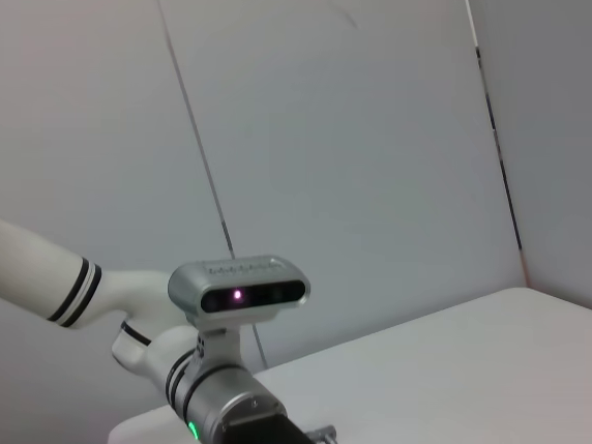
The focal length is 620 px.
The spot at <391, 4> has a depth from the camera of 89.3 cm.
